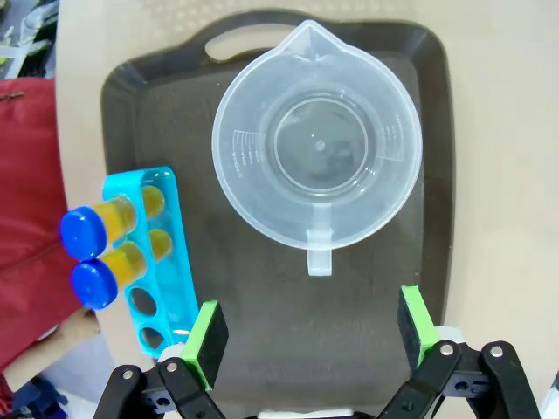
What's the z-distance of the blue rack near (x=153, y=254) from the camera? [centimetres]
That's 23.0 cm.
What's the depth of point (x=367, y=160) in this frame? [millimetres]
Close to 242 mm.
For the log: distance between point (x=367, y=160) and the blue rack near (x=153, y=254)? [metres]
Straight line: 0.182 m.
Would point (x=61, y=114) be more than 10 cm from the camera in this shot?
yes
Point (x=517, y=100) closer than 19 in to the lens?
yes
